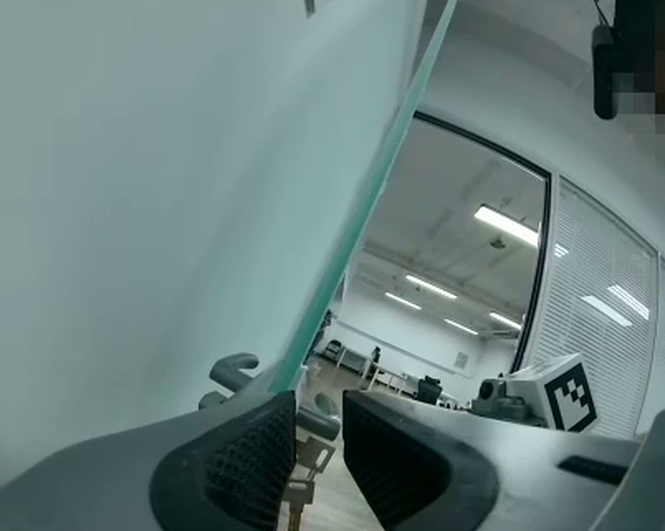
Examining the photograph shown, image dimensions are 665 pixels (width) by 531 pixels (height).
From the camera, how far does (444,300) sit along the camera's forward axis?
474.5 centimetres

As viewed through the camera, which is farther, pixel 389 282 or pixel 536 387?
pixel 389 282

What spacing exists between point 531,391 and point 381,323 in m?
4.691

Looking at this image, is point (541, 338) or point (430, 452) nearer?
point (430, 452)

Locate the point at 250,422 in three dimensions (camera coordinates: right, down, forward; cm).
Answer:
(-2.6, 5.0, 6.9)

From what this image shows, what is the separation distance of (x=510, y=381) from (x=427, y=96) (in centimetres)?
149.0

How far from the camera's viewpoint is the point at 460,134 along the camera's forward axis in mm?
1181

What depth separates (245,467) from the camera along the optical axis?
2.45 inches

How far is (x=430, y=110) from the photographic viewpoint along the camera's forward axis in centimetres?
118.3

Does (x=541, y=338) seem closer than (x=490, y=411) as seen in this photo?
No

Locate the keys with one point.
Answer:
[298,477]

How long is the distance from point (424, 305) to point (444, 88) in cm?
411.1

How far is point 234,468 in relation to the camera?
0.058 metres

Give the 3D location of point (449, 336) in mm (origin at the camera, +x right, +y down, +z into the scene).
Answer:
(2301, 1384, 4590)

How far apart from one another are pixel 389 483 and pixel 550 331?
4.320 ft

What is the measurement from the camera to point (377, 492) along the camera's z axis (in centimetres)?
7.5

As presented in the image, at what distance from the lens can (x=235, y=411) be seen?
7.3cm

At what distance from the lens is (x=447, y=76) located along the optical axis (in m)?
1.236
